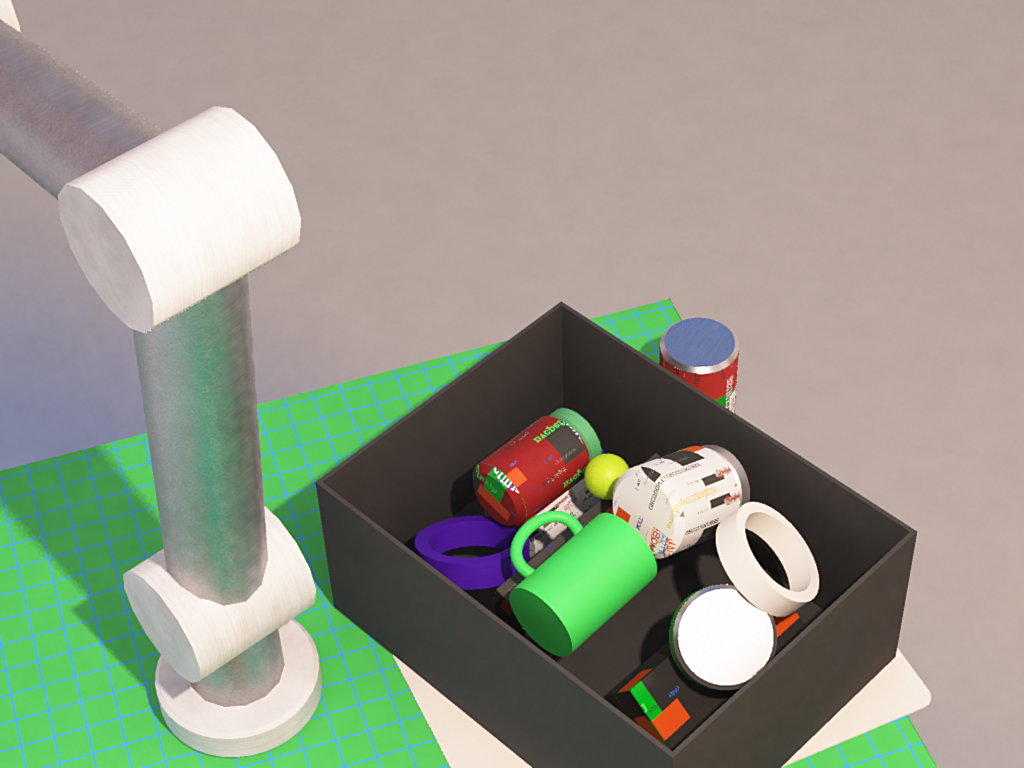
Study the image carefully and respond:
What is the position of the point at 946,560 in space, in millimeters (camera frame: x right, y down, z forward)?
(603, 245, 2856)

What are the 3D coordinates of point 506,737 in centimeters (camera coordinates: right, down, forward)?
(-0.5, 29.8, 173.3)

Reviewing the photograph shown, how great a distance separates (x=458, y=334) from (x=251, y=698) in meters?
1.50

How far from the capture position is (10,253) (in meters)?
3.36

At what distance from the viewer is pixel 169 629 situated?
1651mm

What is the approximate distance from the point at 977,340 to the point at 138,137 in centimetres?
203.2

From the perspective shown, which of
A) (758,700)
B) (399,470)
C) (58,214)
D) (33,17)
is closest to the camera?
(758,700)

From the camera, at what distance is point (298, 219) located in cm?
134.3

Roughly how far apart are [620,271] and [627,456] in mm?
1377

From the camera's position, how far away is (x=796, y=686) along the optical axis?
1.65 meters

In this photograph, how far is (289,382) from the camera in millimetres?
3135

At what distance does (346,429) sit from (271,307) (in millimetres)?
1273

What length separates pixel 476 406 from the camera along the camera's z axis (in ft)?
6.08

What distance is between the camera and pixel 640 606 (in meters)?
1.84

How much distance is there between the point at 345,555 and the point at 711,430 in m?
0.34

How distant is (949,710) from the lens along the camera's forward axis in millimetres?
2683

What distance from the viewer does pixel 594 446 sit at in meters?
1.81

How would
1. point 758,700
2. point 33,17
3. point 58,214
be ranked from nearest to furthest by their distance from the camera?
point 758,700
point 58,214
point 33,17

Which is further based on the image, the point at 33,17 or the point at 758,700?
the point at 33,17

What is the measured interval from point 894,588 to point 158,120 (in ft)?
7.20

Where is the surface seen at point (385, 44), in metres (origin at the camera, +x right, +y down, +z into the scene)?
(-0.229, -0.614, 3.723)

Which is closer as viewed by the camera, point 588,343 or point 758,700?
point 758,700

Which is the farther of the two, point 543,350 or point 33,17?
point 33,17
